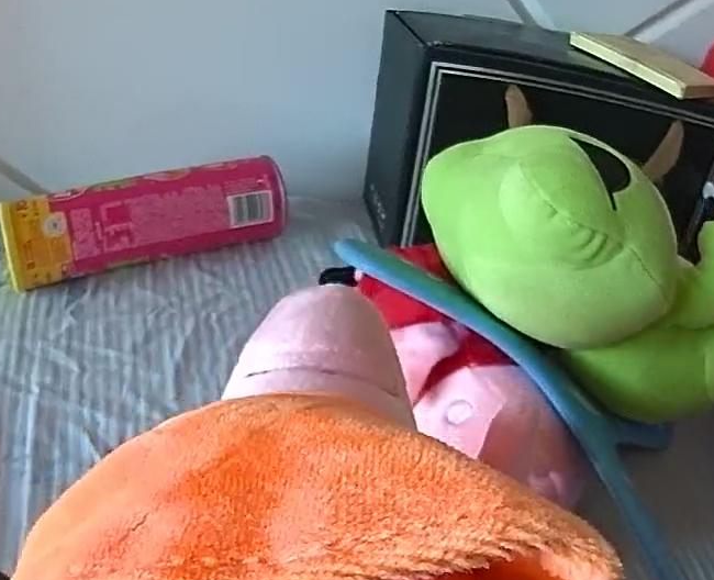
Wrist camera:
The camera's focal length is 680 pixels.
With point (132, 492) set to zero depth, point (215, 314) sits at 37.9 centimeters.
